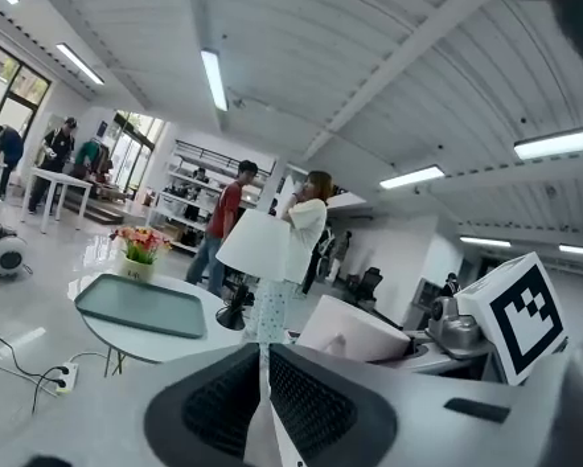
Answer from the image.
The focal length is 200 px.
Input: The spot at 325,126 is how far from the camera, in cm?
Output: 296.4 cm.
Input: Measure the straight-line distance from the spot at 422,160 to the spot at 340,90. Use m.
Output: Around 1.699 m, point to point.
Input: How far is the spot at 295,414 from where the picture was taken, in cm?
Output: Close to 7.2 cm.
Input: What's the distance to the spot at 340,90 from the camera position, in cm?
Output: Looks like 215.8 cm.
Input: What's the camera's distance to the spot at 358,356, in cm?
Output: 11.5 cm from the camera.
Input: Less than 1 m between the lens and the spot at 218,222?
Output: No
